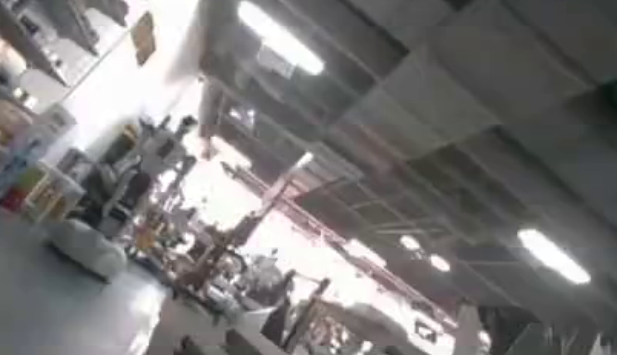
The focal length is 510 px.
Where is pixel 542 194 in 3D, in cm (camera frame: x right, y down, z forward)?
(266.5, 18.8, 551.7)

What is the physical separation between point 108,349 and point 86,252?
229.4 cm

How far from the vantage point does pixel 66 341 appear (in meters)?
2.47

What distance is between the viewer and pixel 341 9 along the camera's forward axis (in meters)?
6.37

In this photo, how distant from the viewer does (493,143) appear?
18.492 ft

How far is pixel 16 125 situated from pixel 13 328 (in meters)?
2.79

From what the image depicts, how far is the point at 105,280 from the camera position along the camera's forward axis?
16.829 ft

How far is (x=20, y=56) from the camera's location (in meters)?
3.88

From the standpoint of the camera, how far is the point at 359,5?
5792 mm

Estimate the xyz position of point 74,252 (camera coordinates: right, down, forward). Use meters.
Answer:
(-2.117, 0.691, 4.857)

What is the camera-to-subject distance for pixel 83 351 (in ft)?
8.21

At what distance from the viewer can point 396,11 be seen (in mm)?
5369

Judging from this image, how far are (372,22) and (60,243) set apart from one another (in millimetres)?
4236

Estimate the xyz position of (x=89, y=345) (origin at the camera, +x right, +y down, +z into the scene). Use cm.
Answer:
(-110.4, 85.3, 267.9)

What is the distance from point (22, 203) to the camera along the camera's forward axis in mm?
5576

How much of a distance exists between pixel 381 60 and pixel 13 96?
13.030 feet

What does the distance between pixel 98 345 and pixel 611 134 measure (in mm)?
4121
